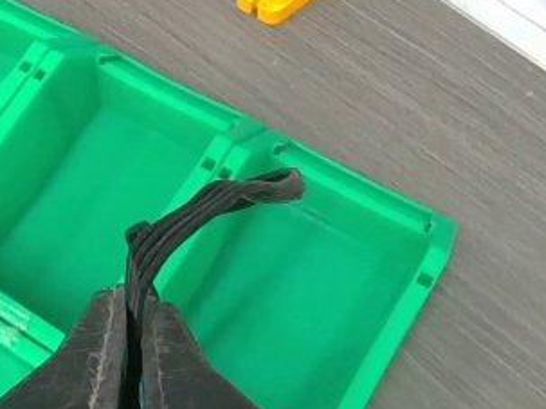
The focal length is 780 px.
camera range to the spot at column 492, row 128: 51.2 cm
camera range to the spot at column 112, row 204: 48.0 cm
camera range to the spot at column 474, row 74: 52.5 cm
